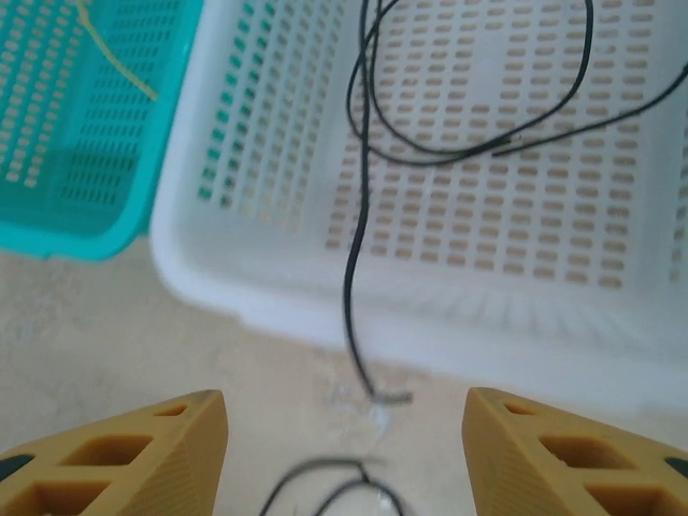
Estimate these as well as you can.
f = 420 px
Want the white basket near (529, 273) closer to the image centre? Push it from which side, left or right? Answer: right
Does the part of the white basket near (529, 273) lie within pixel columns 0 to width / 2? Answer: no
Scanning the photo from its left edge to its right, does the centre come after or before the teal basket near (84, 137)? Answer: after
